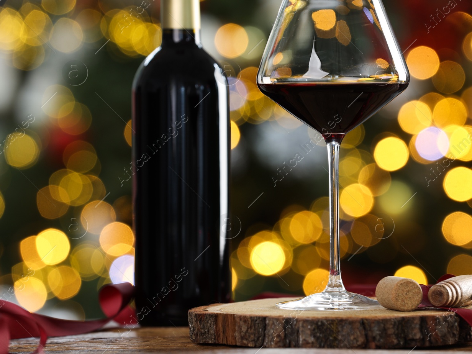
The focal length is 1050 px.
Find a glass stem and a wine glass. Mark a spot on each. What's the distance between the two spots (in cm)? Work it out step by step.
Glass stem: at (334, 219), depth ≈ 82.0 cm
Wine glass: at (333, 92), depth ≈ 80.2 cm
Gap across the image ≈ 9.9 cm
Depth gap = 82.0 - 80.2 = 1.8 cm
Total distance = sqrt(gap across the image^2 + depth gap^2) = sqrt(9.9^2 + 1.8^2) = 10.1 cm
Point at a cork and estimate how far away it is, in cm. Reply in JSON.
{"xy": [399, 293], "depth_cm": 77.1}
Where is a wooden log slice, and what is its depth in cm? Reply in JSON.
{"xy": [325, 327], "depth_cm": 73.1}
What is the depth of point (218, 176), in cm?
89.4
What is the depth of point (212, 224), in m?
0.884
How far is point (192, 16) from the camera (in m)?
0.913
